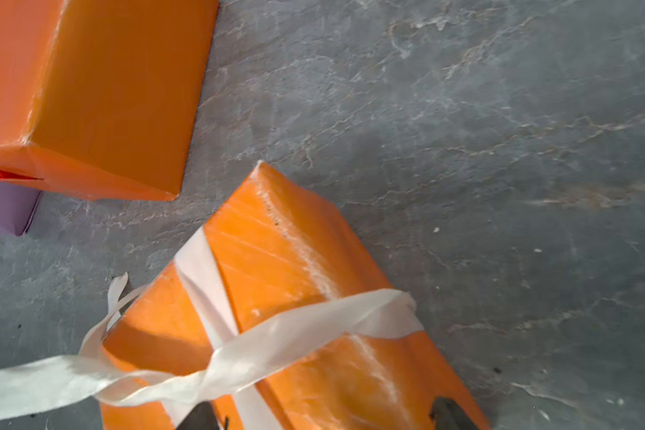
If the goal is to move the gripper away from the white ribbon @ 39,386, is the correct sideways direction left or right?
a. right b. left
a
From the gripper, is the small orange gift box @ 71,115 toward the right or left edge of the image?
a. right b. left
b
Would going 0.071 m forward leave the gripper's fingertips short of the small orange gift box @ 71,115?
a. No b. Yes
b
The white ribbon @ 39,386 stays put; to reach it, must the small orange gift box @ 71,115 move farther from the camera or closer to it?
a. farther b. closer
b
